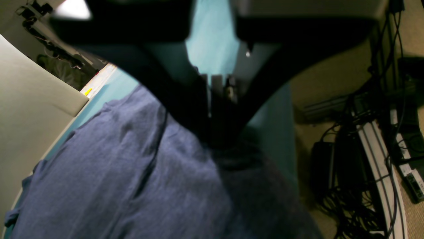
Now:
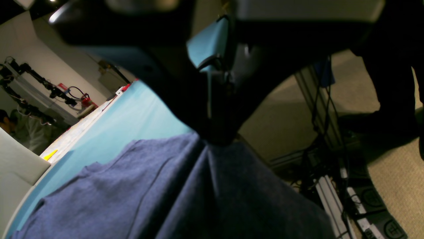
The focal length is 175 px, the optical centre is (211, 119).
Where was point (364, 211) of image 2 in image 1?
[409, 156]
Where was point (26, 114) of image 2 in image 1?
[54, 56]
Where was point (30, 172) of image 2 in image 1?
[70, 104]
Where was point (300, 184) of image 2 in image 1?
[338, 130]
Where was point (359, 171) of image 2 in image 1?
[410, 118]
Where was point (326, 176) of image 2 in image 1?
[373, 121]
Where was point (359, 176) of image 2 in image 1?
[410, 122]
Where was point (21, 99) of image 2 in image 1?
[46, 41]
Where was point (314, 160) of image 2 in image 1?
[360, 106]
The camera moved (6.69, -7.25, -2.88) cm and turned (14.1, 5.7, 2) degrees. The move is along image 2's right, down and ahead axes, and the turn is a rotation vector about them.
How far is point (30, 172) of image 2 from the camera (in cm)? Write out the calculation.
Same point in image 1: (70, 104)
Lens distortion: small
With the camera's turn undone = (70, 104) rotated by (-14.1, -5.7, -2) degrees = (37, 154)
Disparity in y = 154 - 172 = -18 px
Pixels from centre = 154 - 119 = 35 px
Depth = (focal length × move down - pixels from centre × move ahead) / disparity = (175 × (-7.25) - 35 × (-2.88)) / (-18) = (-1268.75 - (-100.8)) / (-18) = -1167.95 / (-18) = 64.9 cm
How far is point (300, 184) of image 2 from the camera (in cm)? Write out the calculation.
Same point in image 1: (338, 130)
Lens distortion: small
With the camera's turn undone = (338, 130) rotated by (-14.1, -5.7, -2) degrees = (319, 168)
Disparity in x = 319 - 300 = 19 px
Pixels from centre = 319 - 211 = 108 px
Depth = (focal length × move right - pixels from centre × move ahead) / disparity = (175 × 6.69 - 108 × (-2.88)) / 19 = (1170.75 - (-311.04)) / 19 = 1481.79 / 19 = 78.0 cm
